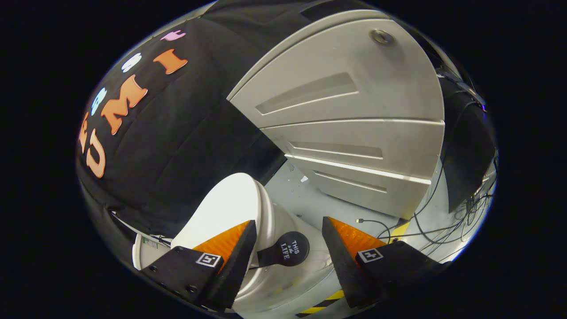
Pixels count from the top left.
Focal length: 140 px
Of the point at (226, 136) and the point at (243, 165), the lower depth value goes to the point at (226, 136).
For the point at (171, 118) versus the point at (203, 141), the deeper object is the point at (203, 141).
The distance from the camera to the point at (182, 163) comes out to 94 centimeters.
